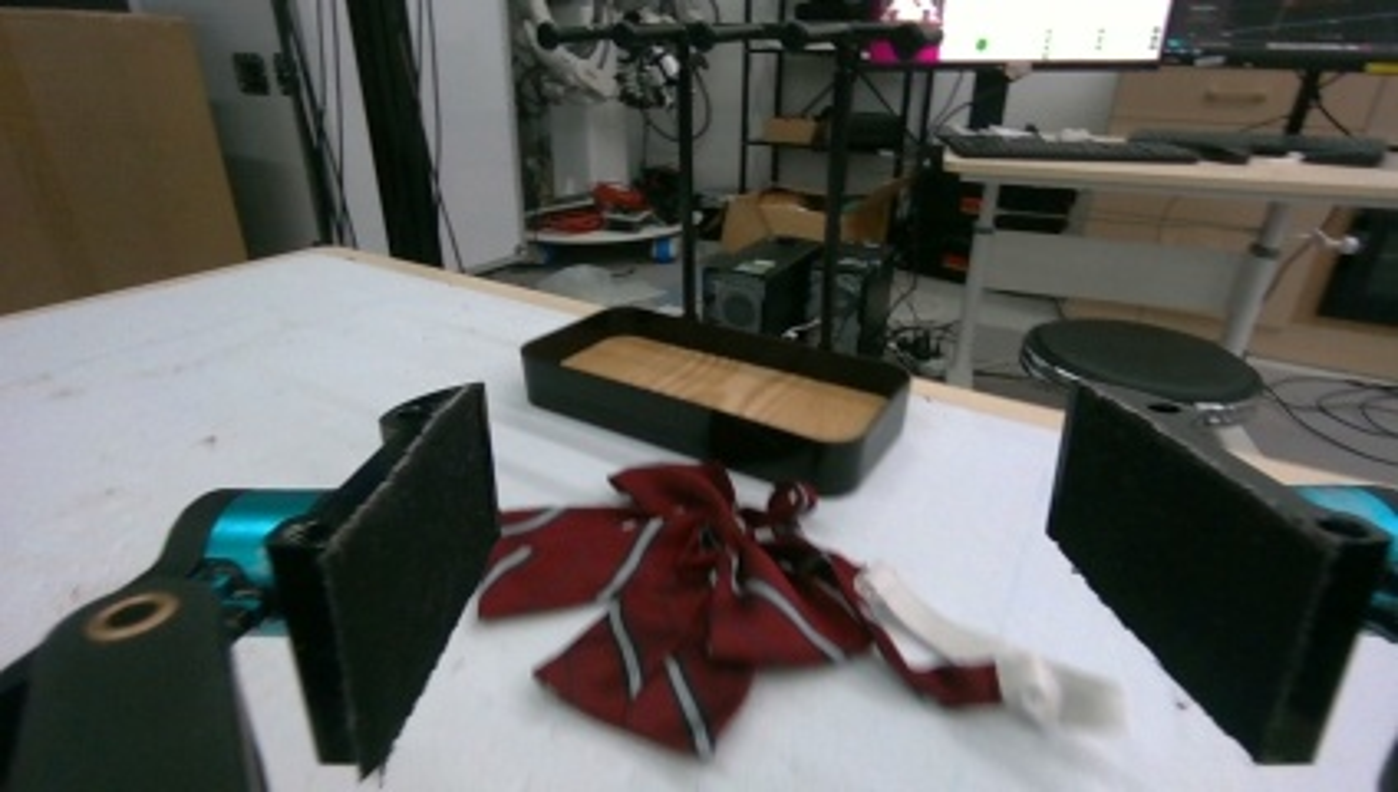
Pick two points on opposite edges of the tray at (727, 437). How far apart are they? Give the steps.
Real size ≈ 19.9 cm
Edges: (521, 354), (894, 436)
Size in the image = sqrt((894 - 521)^2 + (436 - 354)^2) = 382 px
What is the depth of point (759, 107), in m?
3.40
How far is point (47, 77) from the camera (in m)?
1.49
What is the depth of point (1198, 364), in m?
1.03
